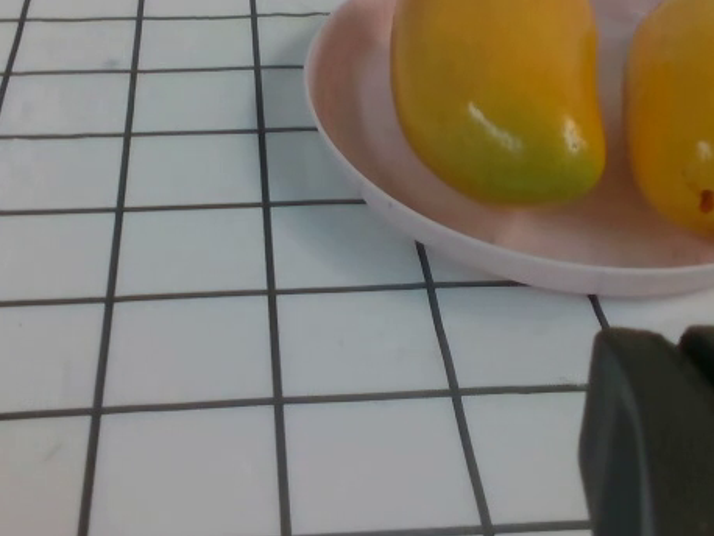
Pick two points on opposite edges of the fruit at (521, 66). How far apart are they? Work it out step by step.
Physical size ~ 6.3 cm
Endpoints: (391, 77), (595, 61)
Size in pixels = sqrt((595 - 391)**2 + (77 - 61)**2) = 205 px
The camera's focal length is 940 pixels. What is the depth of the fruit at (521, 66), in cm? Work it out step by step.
Distance = focal length * physical size / size in pixels = 940 * 6.3 / 205 = 28.9 cm
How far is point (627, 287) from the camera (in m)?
0.275
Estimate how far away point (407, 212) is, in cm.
28.4
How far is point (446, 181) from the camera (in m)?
0.296
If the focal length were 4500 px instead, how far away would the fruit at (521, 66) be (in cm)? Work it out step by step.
Distance = focal length * physical size / size in pixels = 4500 * 6.3 / 205 = 138.3 cm
